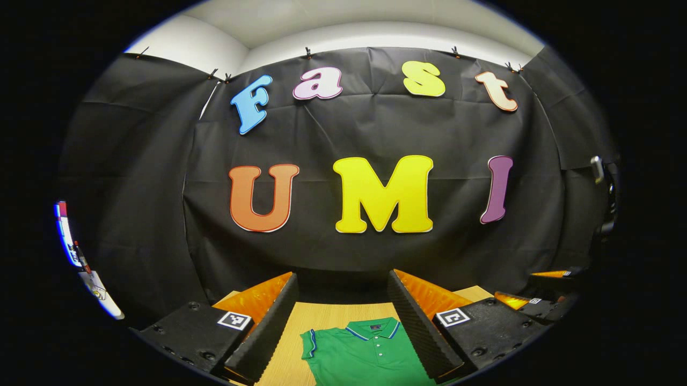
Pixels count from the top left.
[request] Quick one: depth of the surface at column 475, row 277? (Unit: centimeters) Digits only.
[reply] 50.8
